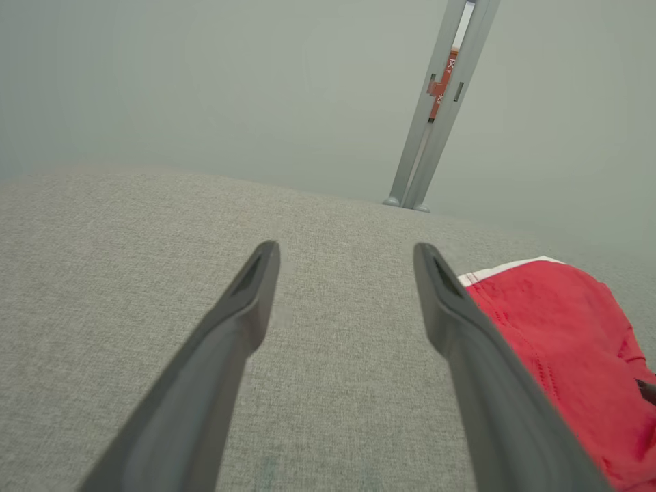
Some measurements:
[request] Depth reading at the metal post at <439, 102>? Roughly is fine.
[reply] 63 cm
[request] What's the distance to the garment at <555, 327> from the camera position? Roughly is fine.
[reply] 22 cm
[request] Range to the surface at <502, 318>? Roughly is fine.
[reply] 23 cm
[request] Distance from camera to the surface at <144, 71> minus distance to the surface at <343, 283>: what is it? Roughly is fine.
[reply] 34 cm
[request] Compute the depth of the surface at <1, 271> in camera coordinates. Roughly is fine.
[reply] 23 cm
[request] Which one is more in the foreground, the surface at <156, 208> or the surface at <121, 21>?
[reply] The surface at <156, 208>
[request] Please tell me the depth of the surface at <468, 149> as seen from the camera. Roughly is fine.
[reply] 68 cm
